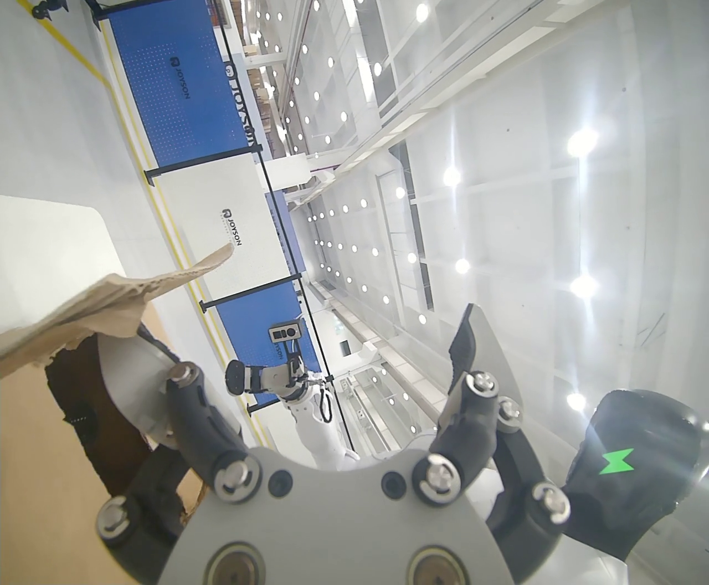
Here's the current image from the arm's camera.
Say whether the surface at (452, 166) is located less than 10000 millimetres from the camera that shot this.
yes
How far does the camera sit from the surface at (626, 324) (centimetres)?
320.9 centimetres
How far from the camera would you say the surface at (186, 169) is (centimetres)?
256.5 centimetres
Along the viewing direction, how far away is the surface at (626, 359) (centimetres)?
331.3 centimetres
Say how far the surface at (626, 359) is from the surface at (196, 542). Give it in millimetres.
5158 millimetres
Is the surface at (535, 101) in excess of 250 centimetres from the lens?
yes
